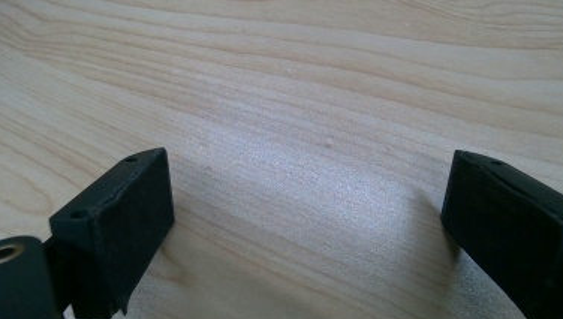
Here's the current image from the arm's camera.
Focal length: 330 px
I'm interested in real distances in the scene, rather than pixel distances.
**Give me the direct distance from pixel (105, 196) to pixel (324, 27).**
108 mm.

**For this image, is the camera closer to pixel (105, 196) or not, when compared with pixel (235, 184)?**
Yes.

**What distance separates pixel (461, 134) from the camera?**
113 mm.

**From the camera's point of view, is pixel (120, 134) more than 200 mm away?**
No.

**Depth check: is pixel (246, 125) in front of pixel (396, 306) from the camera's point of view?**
No.

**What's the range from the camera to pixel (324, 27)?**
134 mm.

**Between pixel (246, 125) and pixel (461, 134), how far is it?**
75 mm.

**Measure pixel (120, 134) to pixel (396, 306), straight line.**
102 mm.

